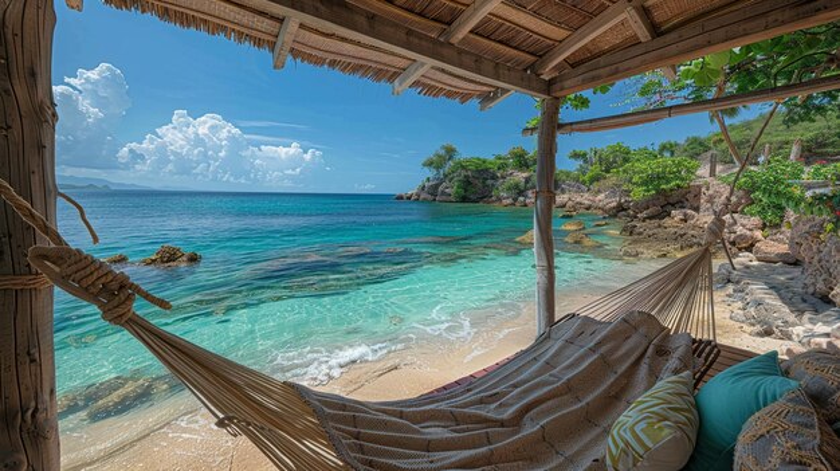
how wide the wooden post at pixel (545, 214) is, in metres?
0.16 meters

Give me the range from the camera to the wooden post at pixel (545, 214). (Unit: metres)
3.42 meters

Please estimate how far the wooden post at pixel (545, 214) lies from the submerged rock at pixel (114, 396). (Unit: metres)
4.67 meters

